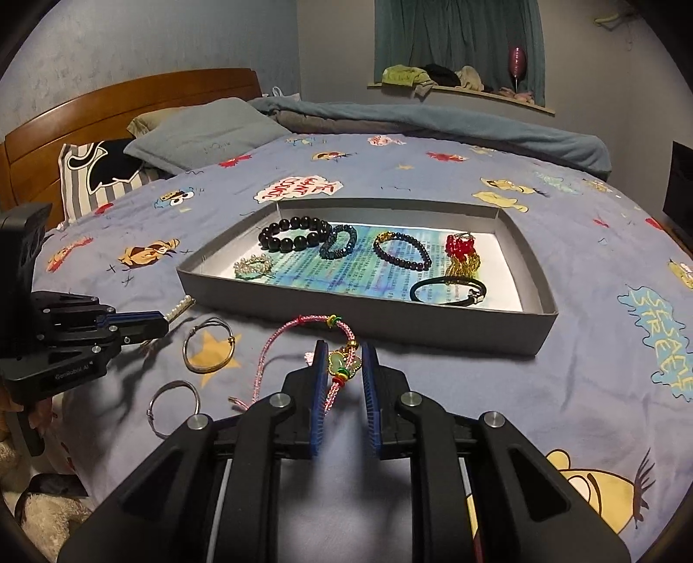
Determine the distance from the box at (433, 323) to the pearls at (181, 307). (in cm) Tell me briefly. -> distance from the box at (433, 323) to the pearls at (181, 307) is roughly 19.7 cm
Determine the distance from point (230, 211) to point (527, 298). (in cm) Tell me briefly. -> distance from point (230, 211) to point (527, 298) is roughly 43.0 cm
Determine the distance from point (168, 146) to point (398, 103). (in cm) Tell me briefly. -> distance from point (168, 146) to point (398, 103) is roughly 191.5 cm
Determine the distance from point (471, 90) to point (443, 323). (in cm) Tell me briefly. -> distance from point (471, 90) to point (443, 323) is roughly 238.8 cm
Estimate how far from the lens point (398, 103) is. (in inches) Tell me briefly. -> Point (398, 103) appears at a camera distance of 74.3 in.
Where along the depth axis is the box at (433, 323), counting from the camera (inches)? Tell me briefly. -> In this image, the depth of the box at (433, 323) is roughly 5.8 in.
